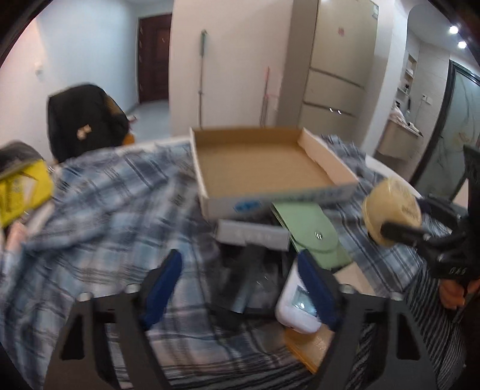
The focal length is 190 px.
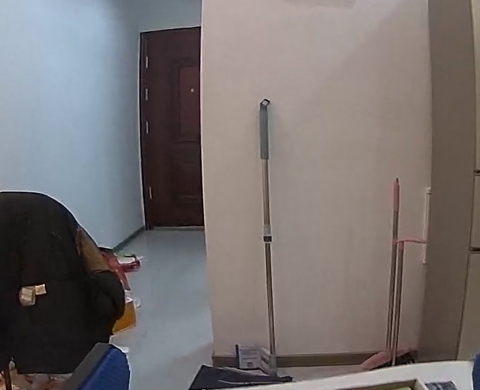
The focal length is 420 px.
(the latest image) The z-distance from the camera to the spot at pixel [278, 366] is 1777 millimetres.
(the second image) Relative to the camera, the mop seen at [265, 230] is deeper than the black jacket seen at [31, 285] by 367 millimetres.
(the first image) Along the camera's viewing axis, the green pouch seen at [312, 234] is 183 millimetres out.
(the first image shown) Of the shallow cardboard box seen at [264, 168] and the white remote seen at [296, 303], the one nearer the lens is the white remote.
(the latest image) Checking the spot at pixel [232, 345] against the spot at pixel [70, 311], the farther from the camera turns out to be the spot at pixel [232, 345].
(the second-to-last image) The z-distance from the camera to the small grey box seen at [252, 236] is 160 millimetres.
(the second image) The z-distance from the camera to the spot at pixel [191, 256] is 3611 millimetres.
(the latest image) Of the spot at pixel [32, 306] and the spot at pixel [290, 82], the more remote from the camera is the spot at pixel [290, 82].
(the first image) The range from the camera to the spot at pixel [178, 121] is 1430 millimetres.
